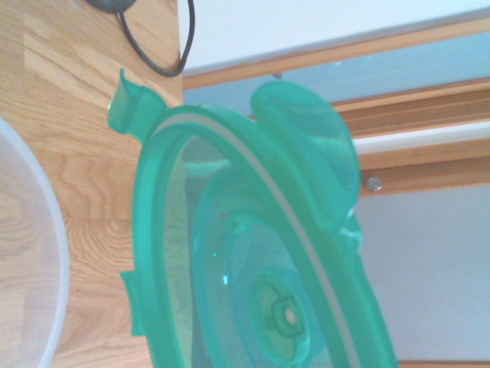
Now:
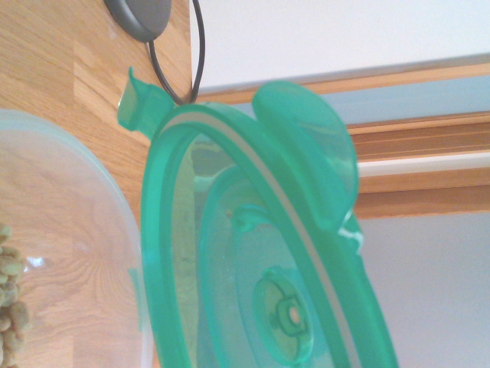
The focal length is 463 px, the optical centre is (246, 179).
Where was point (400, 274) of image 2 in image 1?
[444, 250]
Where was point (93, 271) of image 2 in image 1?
[44, 230]
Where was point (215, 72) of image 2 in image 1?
[226, 45]
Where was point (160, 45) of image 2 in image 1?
[136, 16]
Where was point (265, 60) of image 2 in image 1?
[275, 30]
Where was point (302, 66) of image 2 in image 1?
[313, 34]
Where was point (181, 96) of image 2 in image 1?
[165, 67]
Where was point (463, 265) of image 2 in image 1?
out of view
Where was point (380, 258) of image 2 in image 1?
[424, 234]
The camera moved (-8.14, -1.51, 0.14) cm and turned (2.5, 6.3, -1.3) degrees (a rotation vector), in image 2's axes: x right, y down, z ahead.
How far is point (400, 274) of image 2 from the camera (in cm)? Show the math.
Same point in image 1: (444, 250)
Lens distortion: small
With the camera's turn undone = (444, 250) rotated by (-2.5, -6.3, 1.3) degrees = (386, 271)
Shift in x = 386 − 400 = -14 px
Pixels from centre = 386 − 246 = 140 px
Depth = (focal length × move right − pixels from centre × move ahead) / shift = (463 × (-8.14) − 140 × 0.14) / (-14) = (-3768.82 − 19.6) / (-14) = -3788.42 / (-14) = 270.6 cm
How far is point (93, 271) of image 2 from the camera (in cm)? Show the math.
Same point in image 1: (44, 230)
Lens distortion: small
With the camera's turn undone = (44, 230) rotated by (-2.5, -6.3, 1.3) degrees = (-23, 249)
Shift in x = -23 − 93 = -116 px
Pixels from centre = -23 − 246 = -269 px
Depth = (focal length × move right − pixels from centre × move ahead) / shift = (463 × (-8.14) − (-269) × 0.14) / (-116) = (-3768.82 − (-37.66)) / (-116) = -3731.16 / (-116) = 32.2 cm
